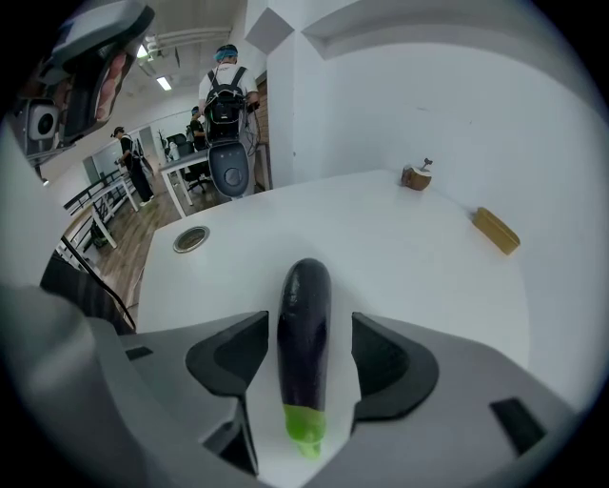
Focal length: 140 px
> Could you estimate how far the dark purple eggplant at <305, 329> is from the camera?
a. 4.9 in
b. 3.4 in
b
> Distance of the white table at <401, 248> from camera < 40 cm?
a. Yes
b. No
a
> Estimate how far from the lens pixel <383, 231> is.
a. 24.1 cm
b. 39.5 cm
a
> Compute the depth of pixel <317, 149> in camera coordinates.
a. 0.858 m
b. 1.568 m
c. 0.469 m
a
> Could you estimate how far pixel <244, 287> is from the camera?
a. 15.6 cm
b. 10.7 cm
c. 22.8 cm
a
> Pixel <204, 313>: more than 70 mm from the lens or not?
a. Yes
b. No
a
